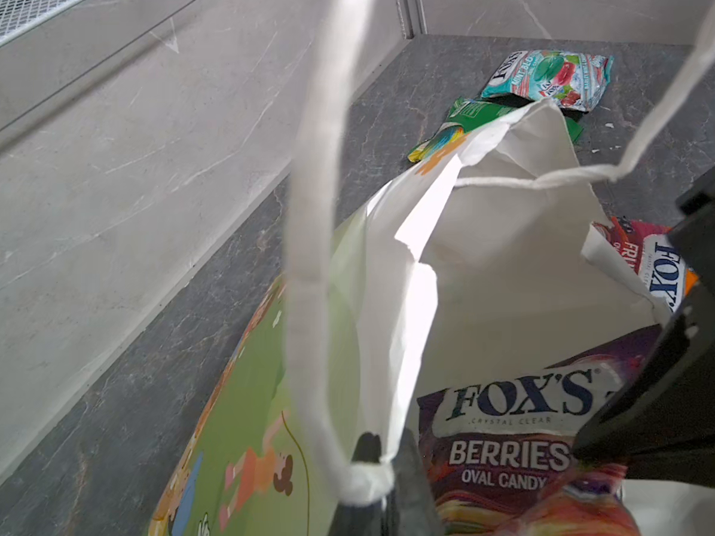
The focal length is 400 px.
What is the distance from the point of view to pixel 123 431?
16.77 inches

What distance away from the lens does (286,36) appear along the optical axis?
1.842 ft

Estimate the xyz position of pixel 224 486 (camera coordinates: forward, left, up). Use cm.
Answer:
(19.5, 5.9, -9.1)

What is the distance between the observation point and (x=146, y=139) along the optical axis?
0.47 metres

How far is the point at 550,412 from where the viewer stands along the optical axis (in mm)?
177

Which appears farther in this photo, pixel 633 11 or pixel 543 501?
pixel 633 11

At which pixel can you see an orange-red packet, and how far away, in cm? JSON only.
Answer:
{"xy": [642, 248], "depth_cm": 32.8}

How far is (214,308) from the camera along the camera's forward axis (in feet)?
1.58

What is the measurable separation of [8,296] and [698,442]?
53.3cm

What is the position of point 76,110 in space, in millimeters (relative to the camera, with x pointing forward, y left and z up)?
(409, 277, 148)

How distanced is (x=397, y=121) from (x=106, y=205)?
0.39 m

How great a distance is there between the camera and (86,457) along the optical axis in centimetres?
42.3

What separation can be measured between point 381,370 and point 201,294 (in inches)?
17.92

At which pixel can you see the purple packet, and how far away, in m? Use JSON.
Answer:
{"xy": [508, 450], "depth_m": 0.177}

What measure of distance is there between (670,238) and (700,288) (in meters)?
0.03

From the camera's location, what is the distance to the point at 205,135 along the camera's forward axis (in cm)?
51.7

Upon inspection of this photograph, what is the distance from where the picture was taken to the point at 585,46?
0.55m

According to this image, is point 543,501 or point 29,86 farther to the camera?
point 29,86

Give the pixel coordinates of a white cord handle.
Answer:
[309, 202]
